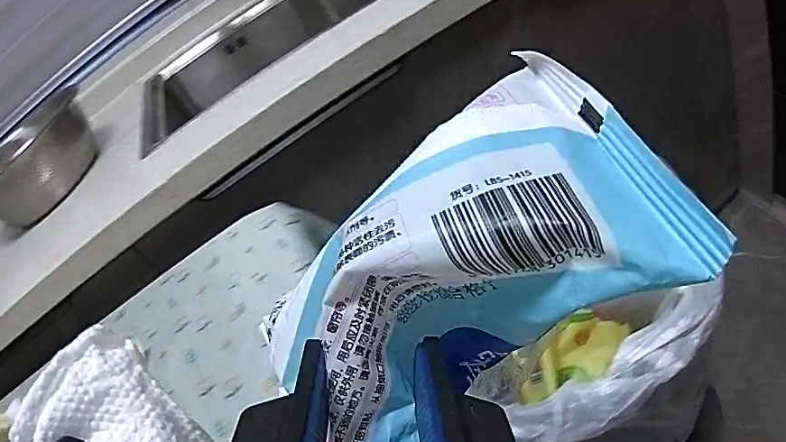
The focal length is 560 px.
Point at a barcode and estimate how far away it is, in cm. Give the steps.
Pixel: (516, 227)
Endpoints: (442, 244), (587, 213)
Span in the image = sqrt((587 - 442)^2 + (244 - 213)^2) = 148 px
Physical span: about 2.9 cm
Depth = focal length * physical span / span in the image = 560 * 2.9 / 148 = 11.0 cm
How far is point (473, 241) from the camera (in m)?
0.106
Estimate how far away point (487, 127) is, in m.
0.110
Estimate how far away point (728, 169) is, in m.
1.046
